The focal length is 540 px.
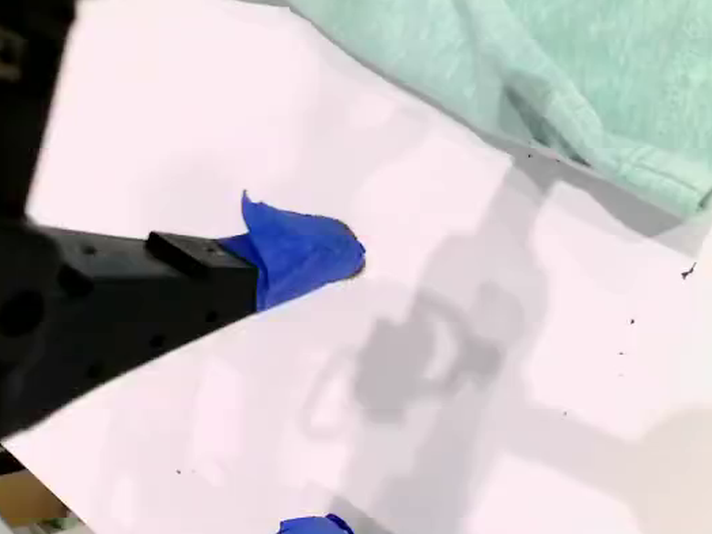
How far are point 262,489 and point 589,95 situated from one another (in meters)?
0.191

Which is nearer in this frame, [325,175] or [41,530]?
[325,175]

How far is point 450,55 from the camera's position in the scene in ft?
0.534

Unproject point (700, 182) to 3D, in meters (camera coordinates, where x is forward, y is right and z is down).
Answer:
(0.128, 0.085, -0.021)

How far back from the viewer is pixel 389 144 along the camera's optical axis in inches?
7.32

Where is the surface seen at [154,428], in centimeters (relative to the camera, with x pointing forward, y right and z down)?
(25.6, -9.6, 7.7)

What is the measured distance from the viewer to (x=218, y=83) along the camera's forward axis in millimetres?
225

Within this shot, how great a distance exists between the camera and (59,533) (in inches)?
40.38

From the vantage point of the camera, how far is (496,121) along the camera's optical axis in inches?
6.22

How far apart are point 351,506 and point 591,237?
131 mm

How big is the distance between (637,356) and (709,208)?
0.044 meters

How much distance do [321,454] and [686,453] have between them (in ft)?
0.414

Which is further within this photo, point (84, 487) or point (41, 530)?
point (41, 530)

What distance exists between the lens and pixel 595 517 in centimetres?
15.2

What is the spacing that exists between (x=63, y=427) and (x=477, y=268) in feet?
0.822

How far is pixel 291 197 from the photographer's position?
0.684 feet

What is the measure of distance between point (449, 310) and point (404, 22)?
93 mm

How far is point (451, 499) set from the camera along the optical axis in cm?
17.8

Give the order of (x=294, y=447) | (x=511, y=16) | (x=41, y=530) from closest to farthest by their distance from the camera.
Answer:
(x=511, y=16) < (x=294, y=447) < (x=41, y=530)

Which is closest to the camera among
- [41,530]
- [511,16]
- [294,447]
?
[511,16]

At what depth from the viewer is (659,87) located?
0.134 m

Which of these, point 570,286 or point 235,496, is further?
point 235,496

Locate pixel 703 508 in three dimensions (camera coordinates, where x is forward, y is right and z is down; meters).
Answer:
(0.137, 0.094, 0.065)
